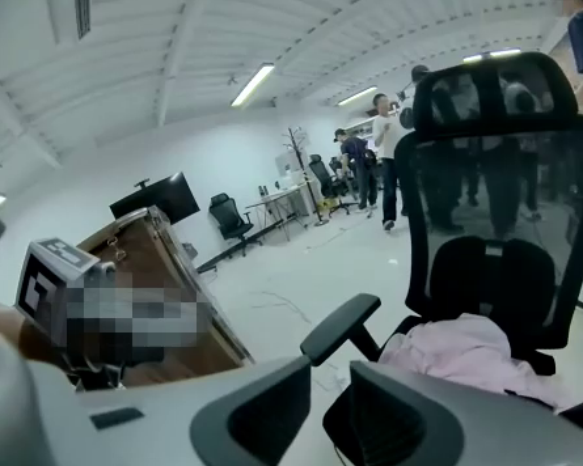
Query: Which object, the garment seen at column 470, row 350 or pixel column 201, row 250, has more distance to the camera?
Result: pixel column 201, row 250
Query: From where this photo was taken, how far away is pixel column 291, row 238? Measure in millimeters. Just the number.
Result: 3424
Query: Of pixel column 336, row 293 and pixel column 477, row 207, which one is farther from the camera?
Result: pixel column 336, row 293
Query: Estimate, in the real 3D scene, the distance from the garment seen at column 470, row 350 to pixel column 291, row 238. Measure in millimeters. Just the number.
Result: 3174
Query: Is it more than 2700 mm from the camera to pixel column 405, row 114? Yes or no?
Result: no
